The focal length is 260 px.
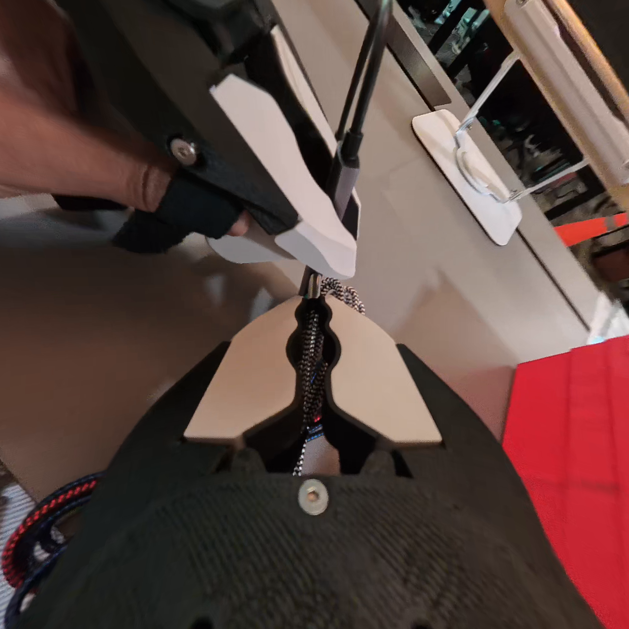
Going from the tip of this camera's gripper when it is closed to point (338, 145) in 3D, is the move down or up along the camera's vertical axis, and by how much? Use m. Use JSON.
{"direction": "up", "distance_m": 0.060}

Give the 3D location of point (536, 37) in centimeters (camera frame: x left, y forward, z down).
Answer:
(-21.3, 25.3, -26.6)

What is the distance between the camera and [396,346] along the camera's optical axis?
96mm

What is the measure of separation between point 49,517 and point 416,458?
128 millimetres

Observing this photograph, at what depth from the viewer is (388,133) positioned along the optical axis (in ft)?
1.096

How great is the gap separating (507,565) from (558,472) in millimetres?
220

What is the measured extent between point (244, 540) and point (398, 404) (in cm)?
4.8

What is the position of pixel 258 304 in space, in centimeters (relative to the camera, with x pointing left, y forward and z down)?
(3.7, 17.6, -0.7)

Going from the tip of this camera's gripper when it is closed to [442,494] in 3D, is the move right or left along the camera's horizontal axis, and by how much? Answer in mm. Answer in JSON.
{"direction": "right", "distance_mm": 25}

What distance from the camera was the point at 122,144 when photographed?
77mm

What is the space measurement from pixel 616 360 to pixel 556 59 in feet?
0.925

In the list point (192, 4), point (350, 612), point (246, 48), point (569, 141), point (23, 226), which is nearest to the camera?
point (350, 612)

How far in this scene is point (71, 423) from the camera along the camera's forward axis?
116 millimetres

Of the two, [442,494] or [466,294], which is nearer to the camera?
[442,494]

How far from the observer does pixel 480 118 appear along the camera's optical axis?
107.55 inches

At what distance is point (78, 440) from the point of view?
0.115 metres

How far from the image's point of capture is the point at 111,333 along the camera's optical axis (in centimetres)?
13.2

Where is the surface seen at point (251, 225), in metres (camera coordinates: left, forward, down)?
(0.025, 0.104, -0.035)

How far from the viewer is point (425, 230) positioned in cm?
30.5

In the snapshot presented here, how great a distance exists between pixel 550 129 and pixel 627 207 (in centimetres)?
163.2

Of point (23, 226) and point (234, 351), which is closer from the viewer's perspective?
point (234, 351)

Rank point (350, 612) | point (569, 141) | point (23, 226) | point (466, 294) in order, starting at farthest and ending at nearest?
1. point (569, 141)
2. point (466, 294)
3. point (23, 226)
4. point (350, 612)

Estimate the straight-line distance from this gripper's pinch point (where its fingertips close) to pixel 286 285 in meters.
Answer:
0.052

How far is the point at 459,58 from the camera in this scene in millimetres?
1514

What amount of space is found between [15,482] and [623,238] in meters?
5.997

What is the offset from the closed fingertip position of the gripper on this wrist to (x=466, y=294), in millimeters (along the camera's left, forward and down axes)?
(-173, 155, -15)
